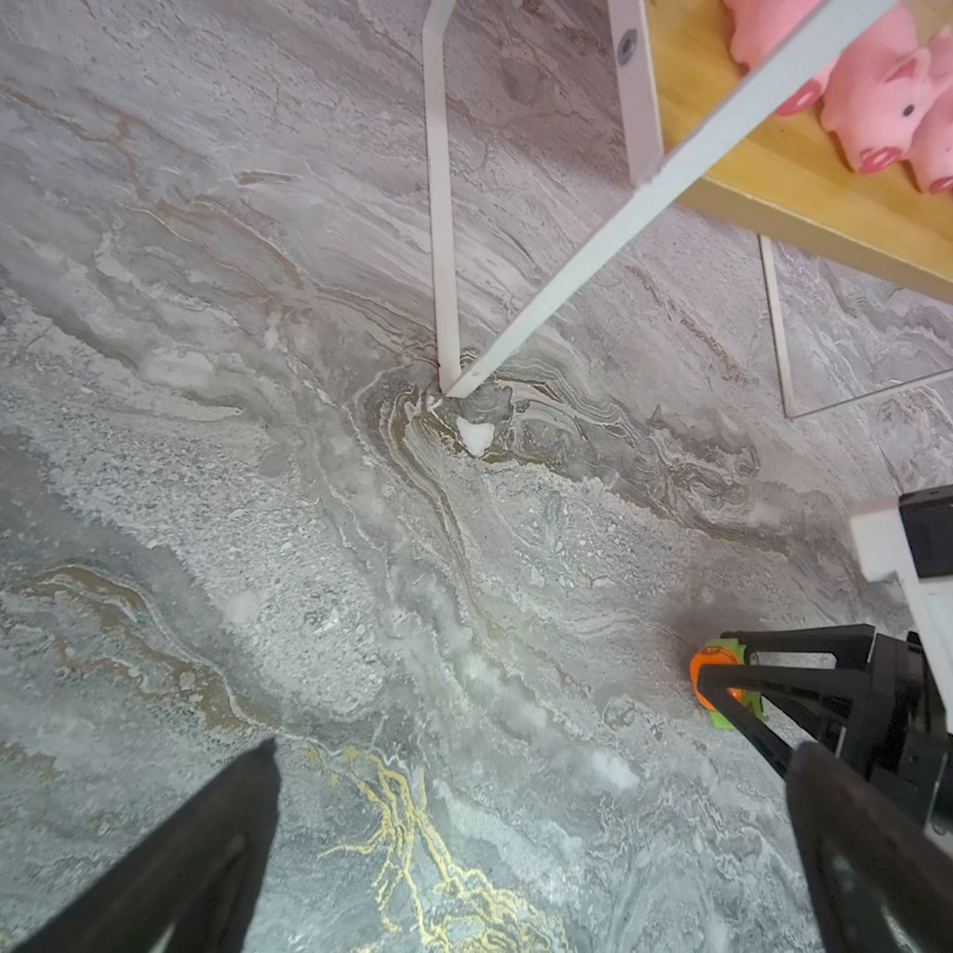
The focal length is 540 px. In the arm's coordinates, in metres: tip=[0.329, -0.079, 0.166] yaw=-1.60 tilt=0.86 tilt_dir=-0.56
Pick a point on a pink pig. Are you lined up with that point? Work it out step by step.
Pink pig: at (881, 94)
Going straight down, the gripper lands at: (346, 679)
Error right in the picture ≈ 0.106 m
Error up in the picture ≈ 0.169 m
Picture right, in the arm's axes = (cos(yaw), sin(yaw)) = (cos(-1.60), sin(-1.60)) = (-0.029, -1.000)
Picture up, in the arm's axes = (-sin(yaw), cos(yaw)) = (1.000, -0.029)
Move = error right × picture right + error up × picture up = 0.106 × (-0.029, -1.000) + 0.169 × (1.000, -0.029) = (0.166, -0.111) m
Goal = tip + move = (0.329, -0.079) + (0.166, -0.111) = (0.495, -0.190) m
Length of the move = √(0.166² + (-0.111)²) = 0.200 m
Lined up (within 0.02 m)? 0.200 ≥ 0.02, so no
